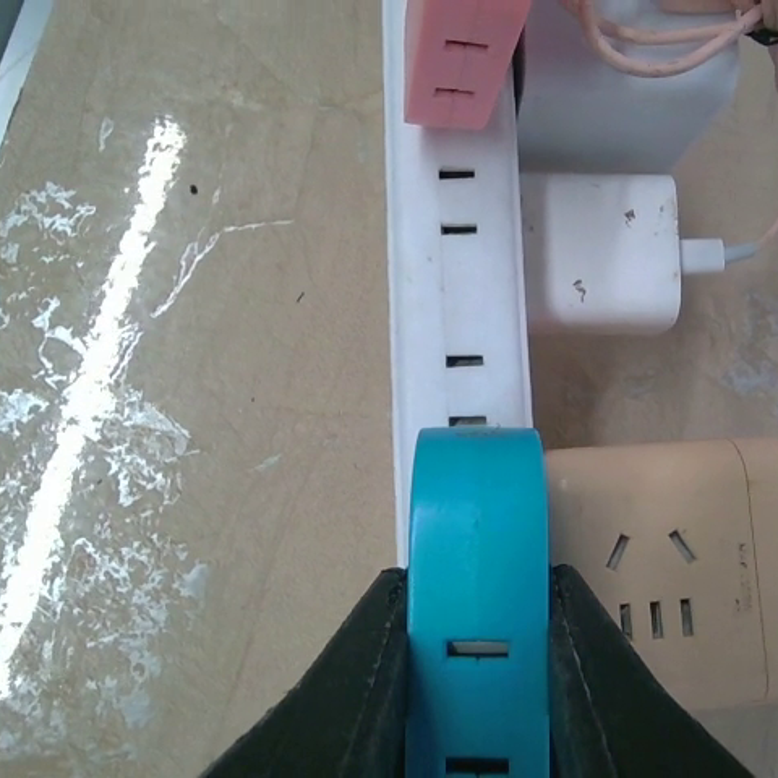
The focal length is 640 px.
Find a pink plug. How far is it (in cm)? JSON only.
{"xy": [459, 57], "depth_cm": 12.3}
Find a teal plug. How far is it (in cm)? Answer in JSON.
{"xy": [475, 551], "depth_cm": 8.6}
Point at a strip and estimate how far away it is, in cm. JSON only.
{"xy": [456, 276], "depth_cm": 13.6}
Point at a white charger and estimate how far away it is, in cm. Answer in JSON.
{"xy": [597, 252], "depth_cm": 16.4}
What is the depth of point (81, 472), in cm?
19.5
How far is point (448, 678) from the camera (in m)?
0.082
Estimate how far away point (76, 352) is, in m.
0.200
